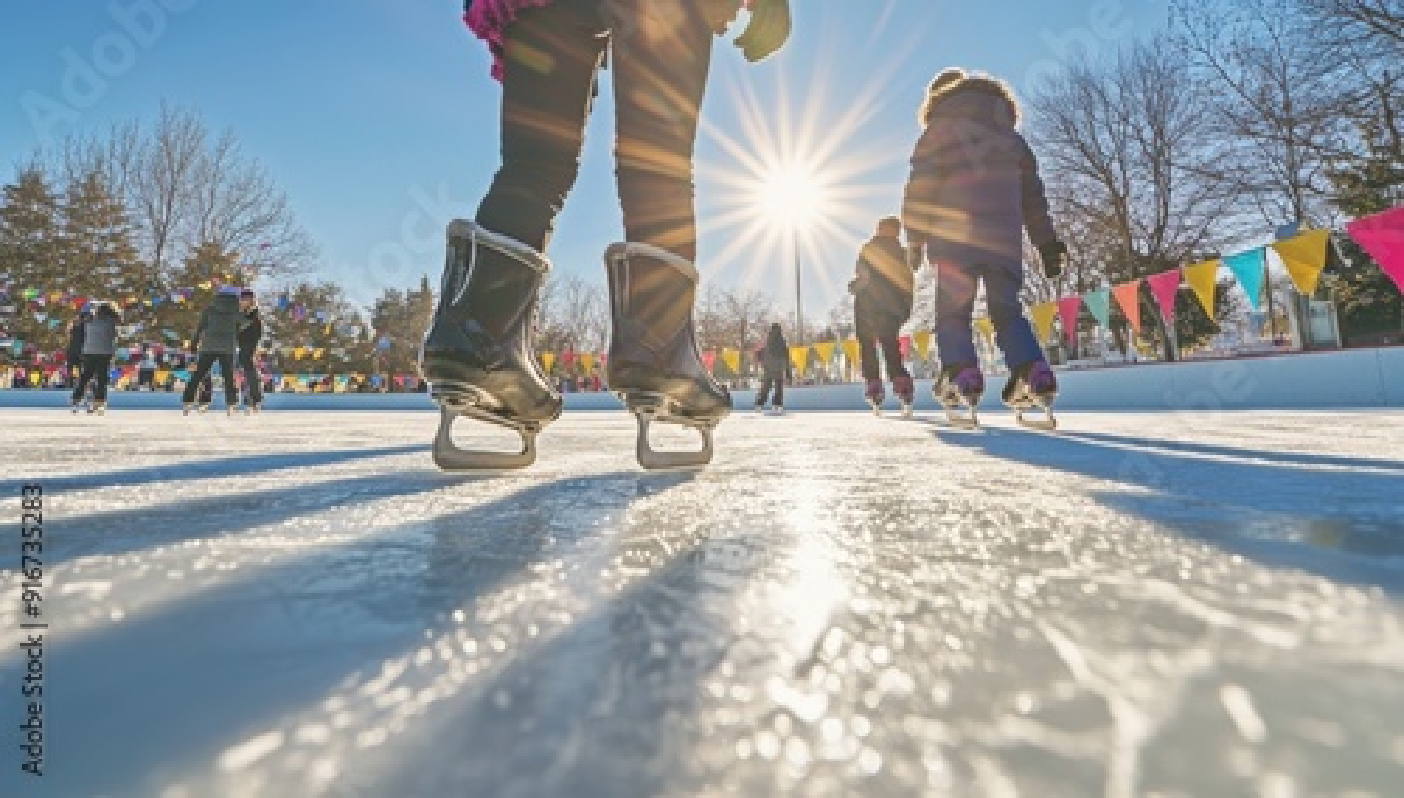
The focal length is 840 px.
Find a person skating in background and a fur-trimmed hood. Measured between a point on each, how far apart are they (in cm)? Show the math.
Person skating in background: at (978, 231), depth ≈ 306.9 cm
Fur-trimmed hood: at (970, 99), depth ≈ 315.8 cm
Difference in the image plane ≈ 51.1 cm
Depth difference = 315.8 - 306.9 = 8.9 cm
Total distance = √(difference in the image plane² + depth difference²) = √(51.1² + 8.9²) = 51.9 cm
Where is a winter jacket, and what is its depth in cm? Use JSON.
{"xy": [975, 181], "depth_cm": 309.4}
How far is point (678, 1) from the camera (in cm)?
158.8
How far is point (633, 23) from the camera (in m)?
1.56
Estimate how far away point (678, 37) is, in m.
1.58
